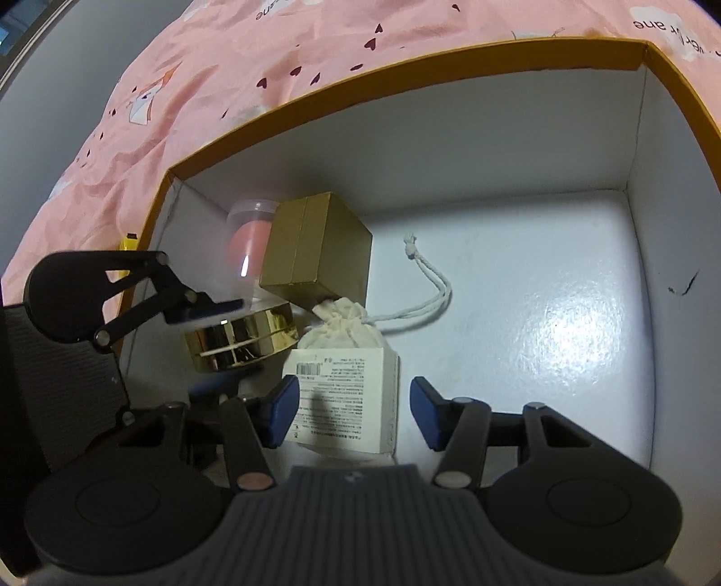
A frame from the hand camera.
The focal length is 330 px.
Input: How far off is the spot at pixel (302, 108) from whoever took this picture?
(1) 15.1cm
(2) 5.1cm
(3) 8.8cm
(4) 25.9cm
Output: 1
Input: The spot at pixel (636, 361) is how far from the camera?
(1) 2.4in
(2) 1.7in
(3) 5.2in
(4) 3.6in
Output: 3
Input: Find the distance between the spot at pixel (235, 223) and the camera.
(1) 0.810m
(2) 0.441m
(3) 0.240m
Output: 3
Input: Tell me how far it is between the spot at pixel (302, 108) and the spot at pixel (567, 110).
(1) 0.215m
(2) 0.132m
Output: 2
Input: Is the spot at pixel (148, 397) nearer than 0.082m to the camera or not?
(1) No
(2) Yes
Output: 1
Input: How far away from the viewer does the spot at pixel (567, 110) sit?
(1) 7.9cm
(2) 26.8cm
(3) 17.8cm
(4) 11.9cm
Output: 4
